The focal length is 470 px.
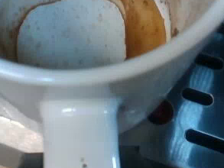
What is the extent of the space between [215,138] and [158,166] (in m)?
0.025

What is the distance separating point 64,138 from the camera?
3.73 inches

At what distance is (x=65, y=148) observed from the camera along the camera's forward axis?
9.4cm

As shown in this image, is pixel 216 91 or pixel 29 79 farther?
pixel 216 91

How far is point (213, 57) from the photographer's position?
0.199 metres

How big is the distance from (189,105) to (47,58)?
2.49 inches

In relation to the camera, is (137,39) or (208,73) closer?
(137,39)

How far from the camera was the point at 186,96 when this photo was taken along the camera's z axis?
7.65 inches

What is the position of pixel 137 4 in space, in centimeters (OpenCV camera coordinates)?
(0.9, -2.8, 16.7)

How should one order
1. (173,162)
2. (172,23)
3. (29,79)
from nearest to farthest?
(29,79) → (172,23) → (173,162)

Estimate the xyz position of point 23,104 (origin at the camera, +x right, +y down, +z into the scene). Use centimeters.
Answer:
(-2.1, 0.5, 11.0)

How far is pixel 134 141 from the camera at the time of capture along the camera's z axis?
0.187m

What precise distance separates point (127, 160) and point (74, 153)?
1.4cm

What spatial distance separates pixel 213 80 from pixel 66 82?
11.9 centimetres

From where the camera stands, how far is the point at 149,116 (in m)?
0.190

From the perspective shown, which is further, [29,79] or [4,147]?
[4,147]

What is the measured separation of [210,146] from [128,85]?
10.4 centimetres

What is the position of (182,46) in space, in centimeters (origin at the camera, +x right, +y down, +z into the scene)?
(1.3, -0.7, 9.1)

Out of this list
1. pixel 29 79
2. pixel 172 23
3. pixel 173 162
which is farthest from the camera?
pixel 173 162

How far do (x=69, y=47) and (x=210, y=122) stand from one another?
0.066 meters

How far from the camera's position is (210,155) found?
7.33 inches

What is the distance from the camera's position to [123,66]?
0.290 ft

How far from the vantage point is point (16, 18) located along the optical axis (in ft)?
0.538
